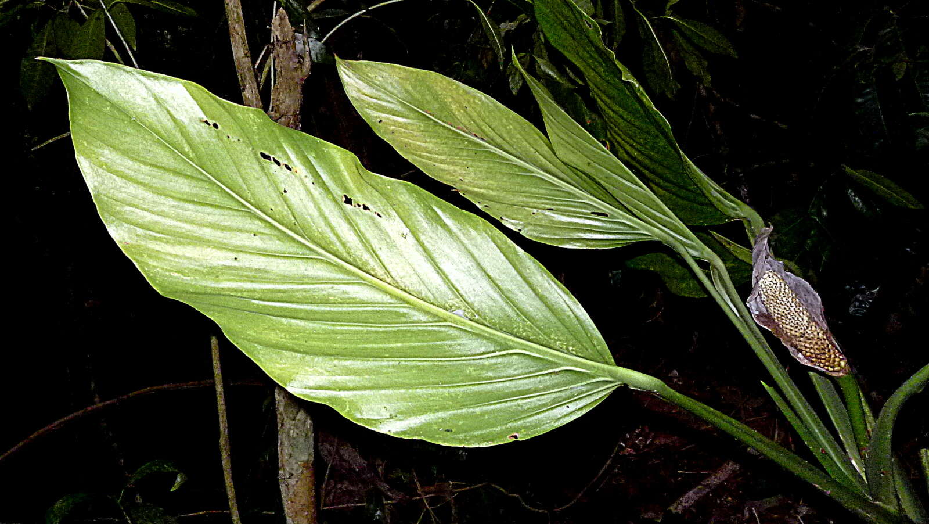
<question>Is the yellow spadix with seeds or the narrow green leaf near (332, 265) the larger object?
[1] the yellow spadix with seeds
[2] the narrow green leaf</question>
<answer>2</answer>
